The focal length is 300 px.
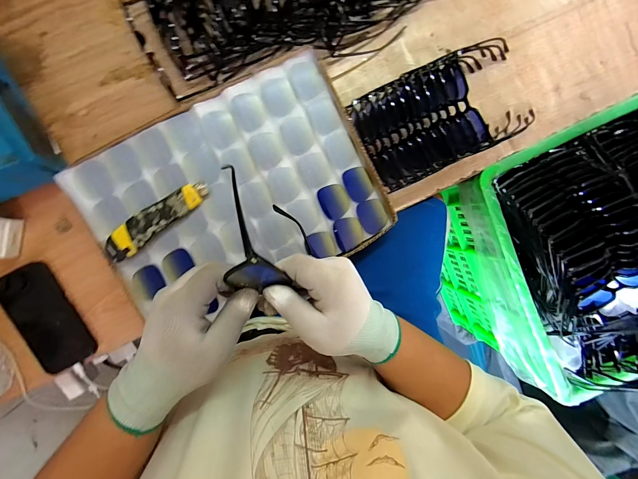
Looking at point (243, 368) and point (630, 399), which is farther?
point (630, 399)

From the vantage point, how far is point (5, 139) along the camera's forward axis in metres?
0.359

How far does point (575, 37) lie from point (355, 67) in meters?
0.387

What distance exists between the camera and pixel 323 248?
441mm

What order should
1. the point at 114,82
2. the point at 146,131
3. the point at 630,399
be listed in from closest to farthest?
the point at 146,131 < the point at 114,82 < the point at 630,399

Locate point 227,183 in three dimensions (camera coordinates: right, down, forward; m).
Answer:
(-0.131, -0.081, 0.425)

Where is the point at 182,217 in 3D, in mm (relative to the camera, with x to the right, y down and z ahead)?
(-190, -31, 412)

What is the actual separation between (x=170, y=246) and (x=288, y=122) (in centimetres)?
24.6

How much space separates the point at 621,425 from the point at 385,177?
58.30 inches

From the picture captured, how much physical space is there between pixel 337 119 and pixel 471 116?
0.204 meters

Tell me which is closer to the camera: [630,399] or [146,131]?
[146,131]

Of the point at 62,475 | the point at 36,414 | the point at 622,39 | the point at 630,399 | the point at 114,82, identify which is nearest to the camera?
the point at 62,475

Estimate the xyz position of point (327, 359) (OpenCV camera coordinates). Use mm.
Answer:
(9, 137, 338)

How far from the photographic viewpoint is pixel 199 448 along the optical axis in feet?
0.798

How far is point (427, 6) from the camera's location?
47.6 cm

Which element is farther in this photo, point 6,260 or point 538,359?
point 538,359

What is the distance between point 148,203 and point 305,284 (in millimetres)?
296

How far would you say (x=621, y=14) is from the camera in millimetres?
502

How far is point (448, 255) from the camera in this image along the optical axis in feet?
2.621

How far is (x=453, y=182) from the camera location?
19.93 inches

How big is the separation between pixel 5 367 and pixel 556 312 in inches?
34.97

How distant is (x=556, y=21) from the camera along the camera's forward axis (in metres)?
0.502

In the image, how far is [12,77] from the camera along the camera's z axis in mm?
423
